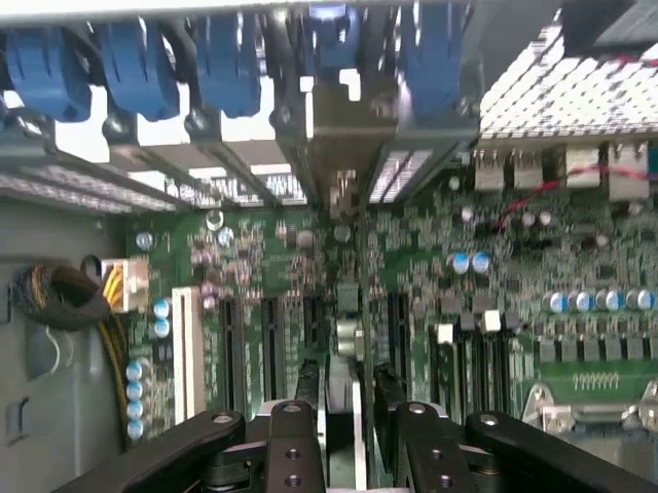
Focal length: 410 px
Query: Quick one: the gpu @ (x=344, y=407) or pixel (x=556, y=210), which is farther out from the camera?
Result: It's pixel (x=556, y=210).
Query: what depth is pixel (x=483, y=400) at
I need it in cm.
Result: It's roughly 19.6 cm from the lens.
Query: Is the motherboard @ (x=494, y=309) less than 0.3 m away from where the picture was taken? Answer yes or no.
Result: yes
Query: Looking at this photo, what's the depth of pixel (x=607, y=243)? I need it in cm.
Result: Approximately 19.8 cm.
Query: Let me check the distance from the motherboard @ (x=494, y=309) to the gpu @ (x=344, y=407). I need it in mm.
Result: I'd say 101 mm.
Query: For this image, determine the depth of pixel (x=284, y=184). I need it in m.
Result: The camera is 0.152 m from pixel (x=284, y=184).
